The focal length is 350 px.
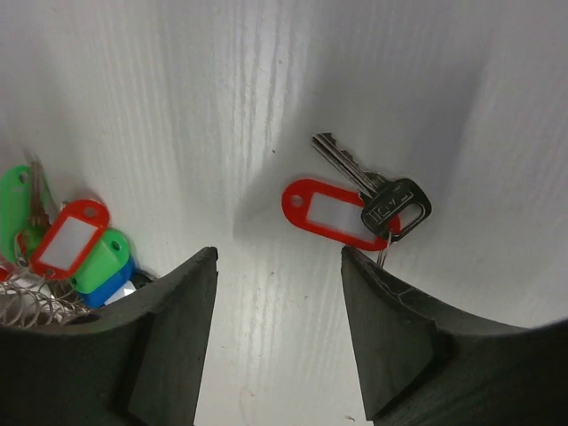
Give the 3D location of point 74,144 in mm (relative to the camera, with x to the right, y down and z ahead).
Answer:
(-99, -33, 162)

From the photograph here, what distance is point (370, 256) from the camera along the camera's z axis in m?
0.15

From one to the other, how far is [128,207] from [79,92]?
56 mm

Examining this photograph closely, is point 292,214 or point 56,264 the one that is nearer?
point 292,214

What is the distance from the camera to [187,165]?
15.1cm

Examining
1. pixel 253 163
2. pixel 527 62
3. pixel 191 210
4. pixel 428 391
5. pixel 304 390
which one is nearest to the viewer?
pixel 428 391

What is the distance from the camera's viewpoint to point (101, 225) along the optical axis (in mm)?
176

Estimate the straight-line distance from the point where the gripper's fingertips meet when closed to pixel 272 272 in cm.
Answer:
2.3

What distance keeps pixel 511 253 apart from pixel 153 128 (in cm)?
15.3

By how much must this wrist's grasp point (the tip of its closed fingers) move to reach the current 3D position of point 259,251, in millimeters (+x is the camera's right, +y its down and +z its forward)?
(-10, 1, 15)

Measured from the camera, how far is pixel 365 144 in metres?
0.13

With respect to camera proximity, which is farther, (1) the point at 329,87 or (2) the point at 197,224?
(2) the point at 197,224

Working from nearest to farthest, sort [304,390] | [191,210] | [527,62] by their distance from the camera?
[527,62] < [191,210] < [304,390]

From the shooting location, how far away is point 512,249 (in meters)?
0.13

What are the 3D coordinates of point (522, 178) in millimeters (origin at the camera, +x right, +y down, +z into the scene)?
(82, -12, 119)

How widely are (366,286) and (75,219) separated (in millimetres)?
146

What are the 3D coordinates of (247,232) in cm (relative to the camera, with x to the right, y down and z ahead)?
(-1.7, 0.8, 16.1)

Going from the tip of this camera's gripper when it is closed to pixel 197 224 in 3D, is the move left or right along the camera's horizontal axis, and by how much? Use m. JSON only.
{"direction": "left", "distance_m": 0.040}

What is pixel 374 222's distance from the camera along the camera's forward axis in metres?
0.13

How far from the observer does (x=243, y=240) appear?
0.537 feet

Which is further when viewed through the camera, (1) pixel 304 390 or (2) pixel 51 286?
(1) pixel 304 390

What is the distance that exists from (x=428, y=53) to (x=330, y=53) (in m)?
0.03

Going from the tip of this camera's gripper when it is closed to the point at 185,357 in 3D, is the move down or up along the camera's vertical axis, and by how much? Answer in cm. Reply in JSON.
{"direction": "down", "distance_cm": 2.3}

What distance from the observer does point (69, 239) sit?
17.3cm

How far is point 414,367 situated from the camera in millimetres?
67

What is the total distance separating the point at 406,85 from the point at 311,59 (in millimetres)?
33

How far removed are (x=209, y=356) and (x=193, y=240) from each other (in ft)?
0.29
